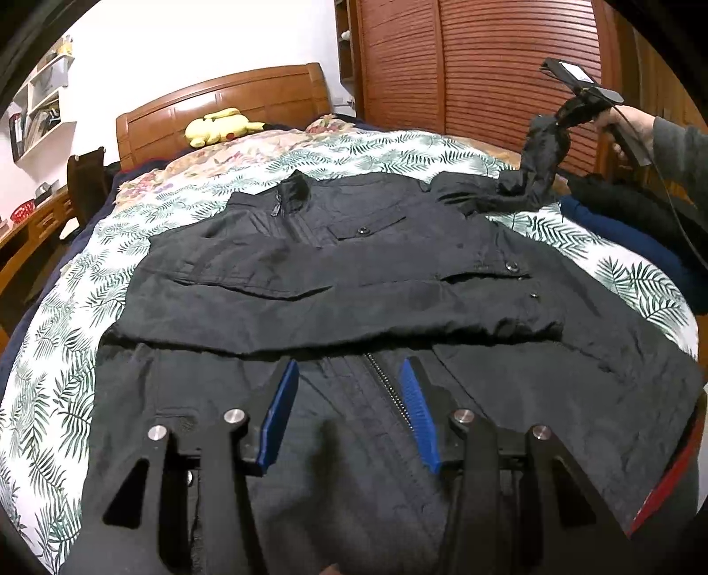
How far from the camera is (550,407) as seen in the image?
0.13m

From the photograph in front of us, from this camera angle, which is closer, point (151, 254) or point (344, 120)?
point (151, 254)

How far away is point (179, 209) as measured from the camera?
582 millimetres

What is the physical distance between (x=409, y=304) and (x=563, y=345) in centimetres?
13.9

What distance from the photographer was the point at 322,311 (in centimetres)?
22.1

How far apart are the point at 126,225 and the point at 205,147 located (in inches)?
34.97

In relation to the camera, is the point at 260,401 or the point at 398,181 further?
the point at 398,181

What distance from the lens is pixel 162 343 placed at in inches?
8.23

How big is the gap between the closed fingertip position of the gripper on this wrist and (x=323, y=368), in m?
0.06

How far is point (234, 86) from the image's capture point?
1251 mm

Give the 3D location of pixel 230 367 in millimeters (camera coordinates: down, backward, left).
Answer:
(59, -197, 97)

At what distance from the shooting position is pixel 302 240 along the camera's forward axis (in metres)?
0.36

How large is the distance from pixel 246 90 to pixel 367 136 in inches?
45.16

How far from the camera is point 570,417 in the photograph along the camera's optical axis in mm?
117

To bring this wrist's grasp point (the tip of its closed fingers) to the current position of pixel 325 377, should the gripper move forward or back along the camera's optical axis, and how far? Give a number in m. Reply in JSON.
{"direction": "forward", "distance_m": 0.050}

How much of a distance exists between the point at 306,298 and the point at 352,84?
196.7cm

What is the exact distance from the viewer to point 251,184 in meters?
0.64

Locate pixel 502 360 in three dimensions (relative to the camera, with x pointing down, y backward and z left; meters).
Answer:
(0.048, -0.173, -0.110)

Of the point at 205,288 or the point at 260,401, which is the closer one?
the point at 260,401

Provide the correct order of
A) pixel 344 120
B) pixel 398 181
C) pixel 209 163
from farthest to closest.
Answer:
pixel 344 120
pixel 209 163
pixel 398 181

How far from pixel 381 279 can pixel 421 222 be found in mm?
146

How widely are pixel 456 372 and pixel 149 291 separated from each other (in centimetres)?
33.3

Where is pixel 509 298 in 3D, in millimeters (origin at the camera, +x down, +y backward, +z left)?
(4, -207, -136)

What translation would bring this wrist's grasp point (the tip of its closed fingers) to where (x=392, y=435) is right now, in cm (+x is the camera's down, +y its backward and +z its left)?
(4.6, -0.8, -2.4)

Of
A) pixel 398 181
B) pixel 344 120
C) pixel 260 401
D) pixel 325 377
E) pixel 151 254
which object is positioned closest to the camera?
pixel 260 401

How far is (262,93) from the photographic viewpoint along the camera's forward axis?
4.416 feet

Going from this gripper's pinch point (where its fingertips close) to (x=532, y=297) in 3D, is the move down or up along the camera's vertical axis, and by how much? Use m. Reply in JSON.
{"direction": "up", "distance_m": 0.032}
